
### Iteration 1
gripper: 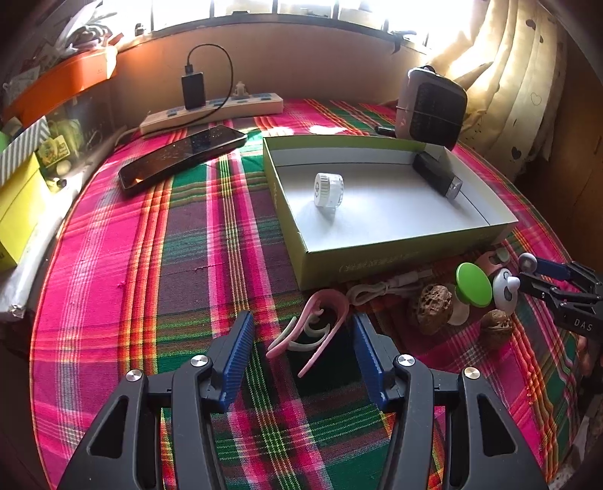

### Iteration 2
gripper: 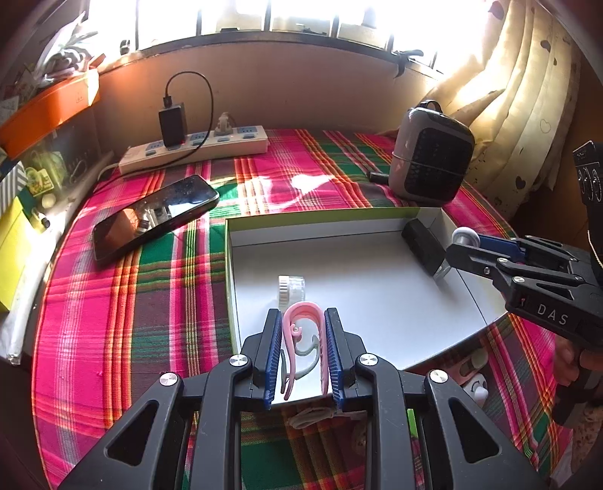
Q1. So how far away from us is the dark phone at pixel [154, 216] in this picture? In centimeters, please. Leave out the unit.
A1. 21.5

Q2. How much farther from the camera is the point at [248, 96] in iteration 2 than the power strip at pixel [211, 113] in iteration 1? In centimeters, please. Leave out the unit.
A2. 8.2

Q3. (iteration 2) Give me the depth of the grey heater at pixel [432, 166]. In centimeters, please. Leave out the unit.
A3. 25.1

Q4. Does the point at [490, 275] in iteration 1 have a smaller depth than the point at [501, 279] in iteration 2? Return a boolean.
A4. False

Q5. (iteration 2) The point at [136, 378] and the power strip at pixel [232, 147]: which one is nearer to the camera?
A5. point at [136, 378]

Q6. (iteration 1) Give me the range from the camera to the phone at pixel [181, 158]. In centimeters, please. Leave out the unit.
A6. 21.5

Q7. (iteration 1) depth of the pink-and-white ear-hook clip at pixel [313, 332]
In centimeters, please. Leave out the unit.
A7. 12.2

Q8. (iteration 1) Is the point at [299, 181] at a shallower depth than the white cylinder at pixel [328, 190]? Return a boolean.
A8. False

